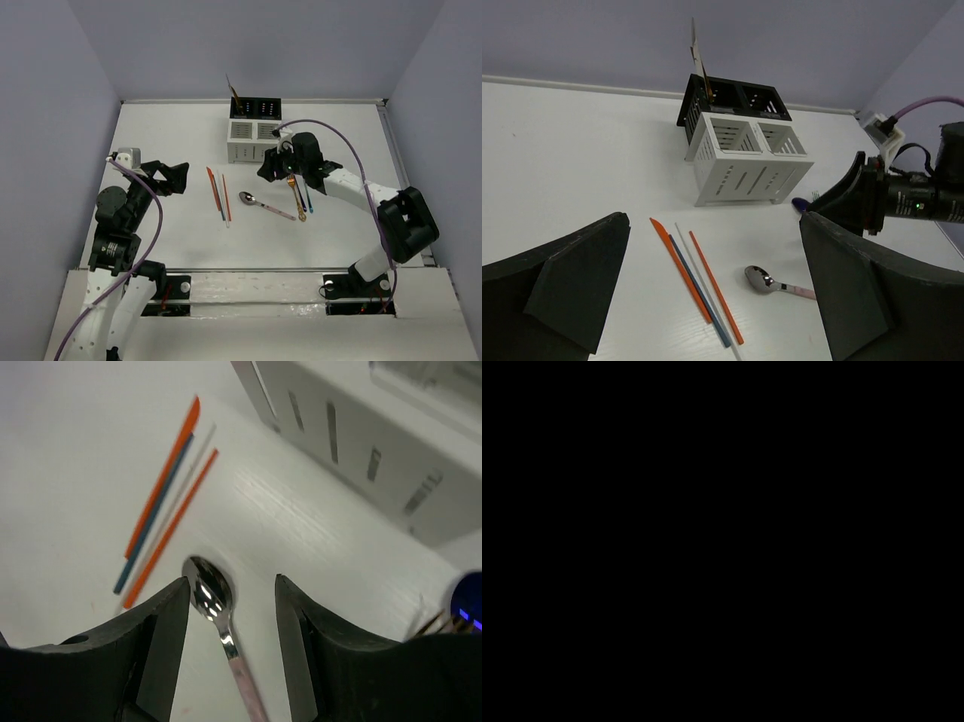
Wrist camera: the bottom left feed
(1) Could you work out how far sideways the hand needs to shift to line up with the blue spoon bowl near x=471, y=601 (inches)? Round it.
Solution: Right 6 inches.
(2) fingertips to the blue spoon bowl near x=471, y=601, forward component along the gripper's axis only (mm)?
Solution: 18 millimetres.
